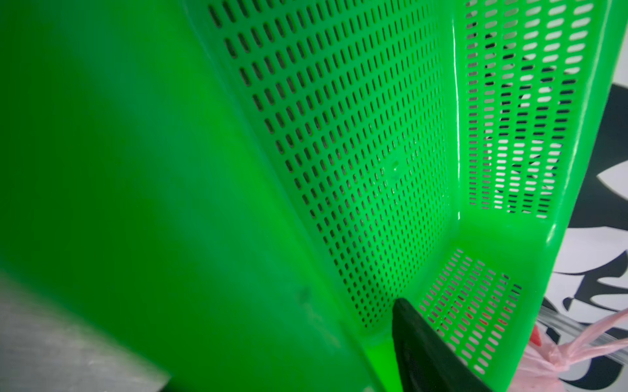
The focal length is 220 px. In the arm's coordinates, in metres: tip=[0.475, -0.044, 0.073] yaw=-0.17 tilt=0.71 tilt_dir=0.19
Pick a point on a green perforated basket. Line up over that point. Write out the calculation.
Green perforated basket: at (302, 162)
Spot straight below the gripper: (269, 263)
Gap right in the image ≈ 0.024 m
Gap up in the image ≈ 0.055 m
Image right, in the arm's axes = (cos(yaw), sin(yaw)) = (cos(-0.17), sin(-0.17)) = (0.986, -0.169)
Image up, in the arm's axes = (-sin(yaw), cos(yaw)) = (0.169, 0.986)
Move = gap right × image right + gap up × image up = 0.024 × (0.986, -0.169) + 0.055 × (0.169, 0.986) = (0.033, 0.050) m
New position = tip + move = (0.475, -0.044) + (0.033, 0.050) = (0.508, 0.006) m
Length of the move = √(0.033² + 0.050²) = 0.060 m
Lined up before the move (within 0.02 m)? 0.060 ≥ 0.02, so no
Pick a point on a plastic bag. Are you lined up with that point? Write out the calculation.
Plastic bag: at (546, 360)
Spot straight below the gripper: (269, 263)
Gap right in the image ≈ 0.348 m
Gap up in the image ≈ -0.220 m
Image right, in the arm's axes = (cos(yaw), sin(yaw)) = (cos(-0.17), sin(-0.17)) = (0.986, -0.169)
Image up, in the arm's axes = (-sin(yaw), cos(yaw)) = (0.169, 0.986)
Move = gap right × image right + gap up × image up = 0.348 × (0.986, -0.169) + (-0.220) × (0.169, 0.986) = (0.306, -0.276) m
New position = tip + move = (0.475, -0.044) + (0.306, -0.276) = (0.781, -0.320) m
Length of the move = √(0.306² + (-0.276)²) = 0.412 m
Lined up (within 0.02 m)? 0.412 ≥ 0.02, so no
